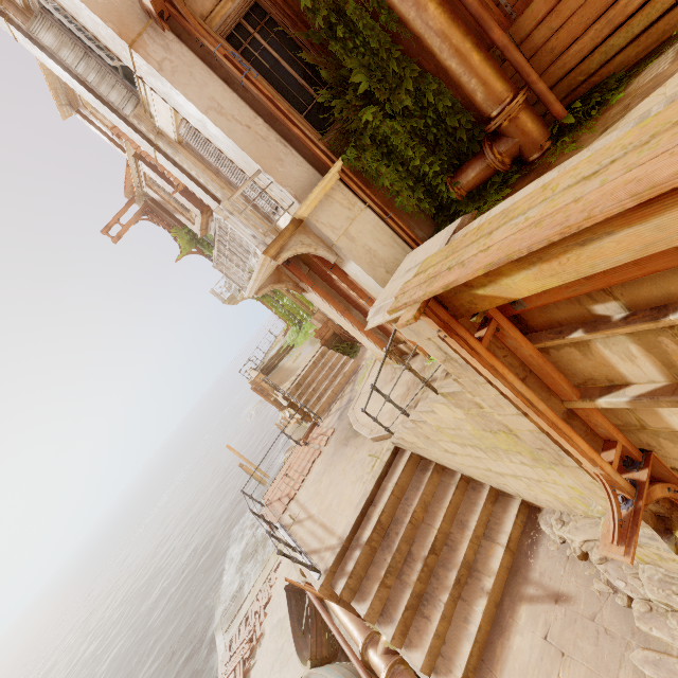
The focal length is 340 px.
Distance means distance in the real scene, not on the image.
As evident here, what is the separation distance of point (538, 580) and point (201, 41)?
397 inches

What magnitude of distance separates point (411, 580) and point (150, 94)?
1056 centimetres

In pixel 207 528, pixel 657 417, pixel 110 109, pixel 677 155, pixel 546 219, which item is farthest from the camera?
pixel 207 528

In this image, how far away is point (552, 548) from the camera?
4.97 metres

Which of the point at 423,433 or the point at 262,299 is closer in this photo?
the point at 423,433

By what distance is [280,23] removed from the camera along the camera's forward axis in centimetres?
656

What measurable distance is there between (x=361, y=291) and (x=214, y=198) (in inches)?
182

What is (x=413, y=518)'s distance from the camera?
20.7ft

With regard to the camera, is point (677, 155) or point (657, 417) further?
point (657, 417)

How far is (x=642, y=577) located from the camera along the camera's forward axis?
3.84 m

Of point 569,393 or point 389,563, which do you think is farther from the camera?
point 389,563

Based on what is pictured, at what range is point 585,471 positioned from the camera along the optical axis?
3.21 m

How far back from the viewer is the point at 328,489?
8.47 m

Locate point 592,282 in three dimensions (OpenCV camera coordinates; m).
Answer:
(1.55, -0.35, 2.07)

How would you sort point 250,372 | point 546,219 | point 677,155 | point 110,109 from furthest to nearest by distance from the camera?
1. point 250,372
2. point 110,109
3. point 546,219
4. point 677,155

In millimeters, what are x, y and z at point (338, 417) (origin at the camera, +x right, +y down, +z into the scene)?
(-17, 2605, 11188)

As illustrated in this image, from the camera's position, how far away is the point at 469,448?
5.16m

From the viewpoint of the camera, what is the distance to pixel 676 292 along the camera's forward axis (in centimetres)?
193

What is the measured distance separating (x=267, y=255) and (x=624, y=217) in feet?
18.4

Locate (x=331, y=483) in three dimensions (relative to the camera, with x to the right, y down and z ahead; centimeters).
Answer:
(-20, 367, 860)

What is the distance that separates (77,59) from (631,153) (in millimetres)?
10810

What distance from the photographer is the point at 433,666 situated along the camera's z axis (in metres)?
4.97

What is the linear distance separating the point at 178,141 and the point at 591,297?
359 inches
